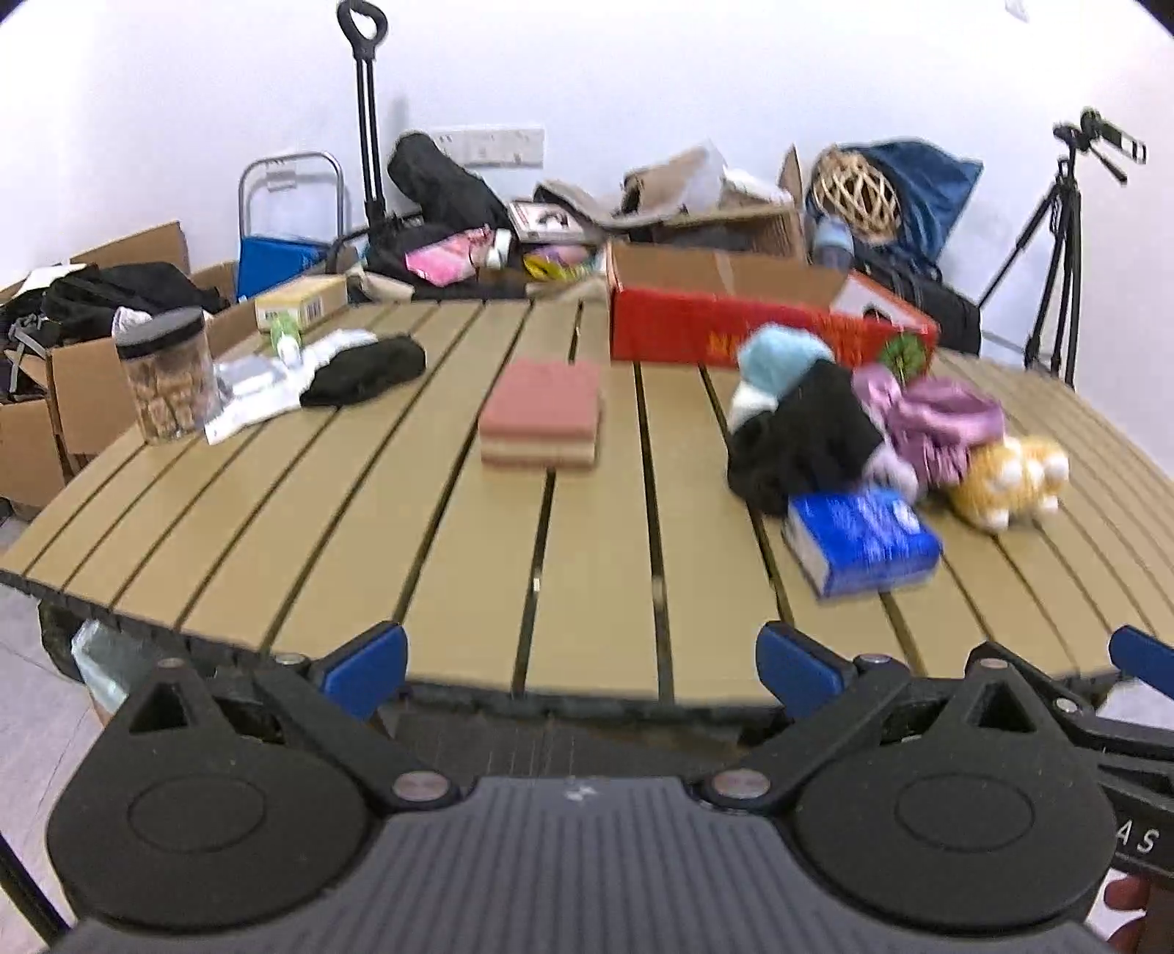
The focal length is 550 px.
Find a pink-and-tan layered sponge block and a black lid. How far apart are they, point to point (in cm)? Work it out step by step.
Pink-and-tan layered sponge block: pixel (541, 415), depth: about 32.8 cm
Black lid: pixel (161, 332), depth: about 32.2 cm
Gap in the image plane: about 31.7 cm
Depth gap = 32.8 - 32.2 = 0.6 cm
Total distance = sqrt(gap in the image plane^2 + depth gap^2) = sqrt(31.7^2 + 0.6^2) = 31.7 cm
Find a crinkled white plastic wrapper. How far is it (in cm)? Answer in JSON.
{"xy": [254, 393], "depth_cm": 42.3}
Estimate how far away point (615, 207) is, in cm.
105.0
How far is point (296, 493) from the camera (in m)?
0.31
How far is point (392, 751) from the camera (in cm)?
6.7
